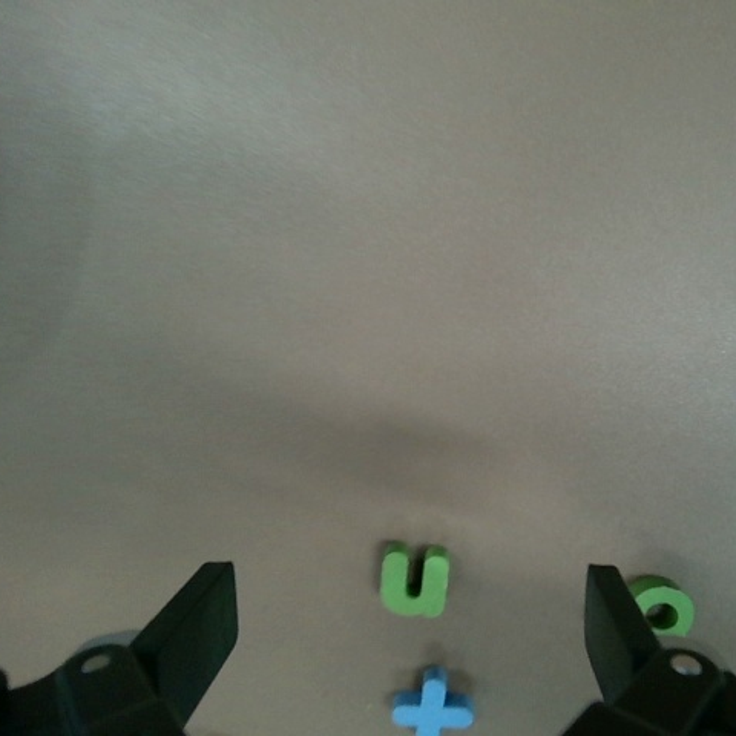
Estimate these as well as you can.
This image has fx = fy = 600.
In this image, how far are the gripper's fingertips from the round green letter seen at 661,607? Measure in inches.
about 4.2 inches
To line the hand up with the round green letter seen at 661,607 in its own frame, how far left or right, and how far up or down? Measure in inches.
right 3.5 inches, down 1.1 inches
